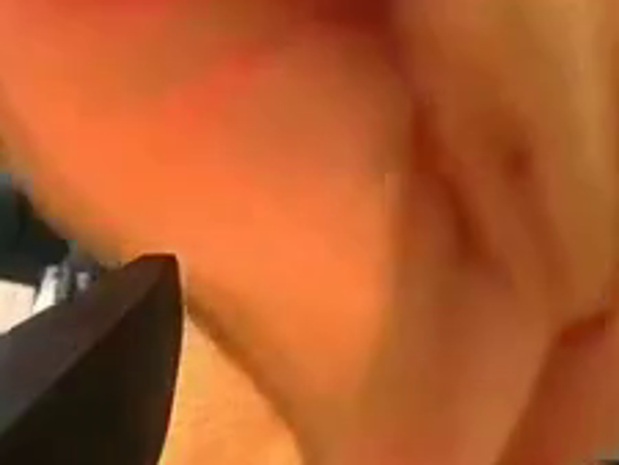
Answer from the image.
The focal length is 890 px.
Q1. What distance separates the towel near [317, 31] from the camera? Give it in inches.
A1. 5.1 inches

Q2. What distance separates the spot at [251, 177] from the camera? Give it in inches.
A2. 5.1 inches

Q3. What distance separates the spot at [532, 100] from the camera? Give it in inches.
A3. 4.8 inches

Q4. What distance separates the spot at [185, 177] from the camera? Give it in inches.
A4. 5.1 inches

